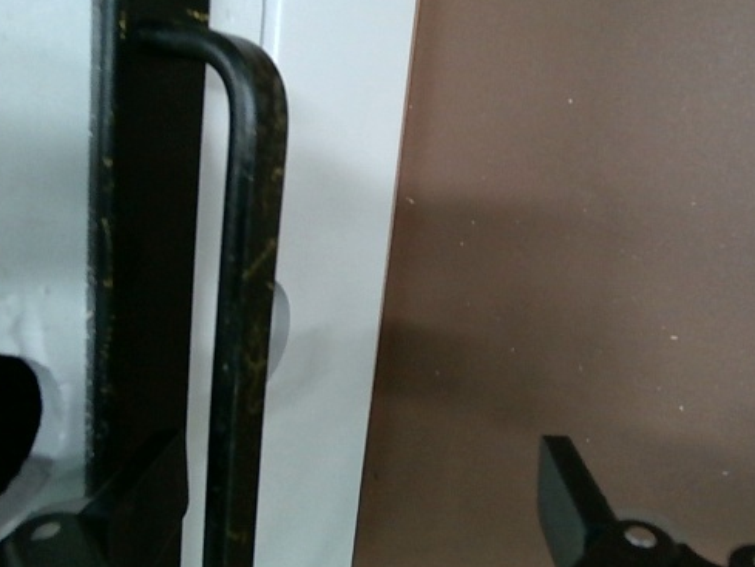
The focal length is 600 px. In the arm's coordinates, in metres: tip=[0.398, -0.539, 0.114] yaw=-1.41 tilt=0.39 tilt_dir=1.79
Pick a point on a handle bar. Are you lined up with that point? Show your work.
Handle bar: at (250, 331)
Spot straight below the gripper: (481, 346)
Error right in the picture ≈ -0.004 m
Error up in the picture ≈ 0.048 m
Picture right, in the arm's axes = (cos(yaw), sin(yaw)) = (cos(-1.41), sin(-1.41)) = (0.160, -0.987)
Picture up, in the arm's axes = (-sin(yaw), cos(yaw)) = (0.987, 0.160)
Move = error right × picture right + error up × picture up = -0.004 × (0.160, -0.987) + 0.048 × (0.987, 0.160) = (0.047, 0.012) m
Goal = tip + move = (0.398, -0.539) + (0.047, 0.012) = (0.445, -0.527) m
Distance to move = √(0.047² + 0.012²) = 0.049 m
Lined up (within 0.02 m)? 0.049 ≥ 0.02, so no
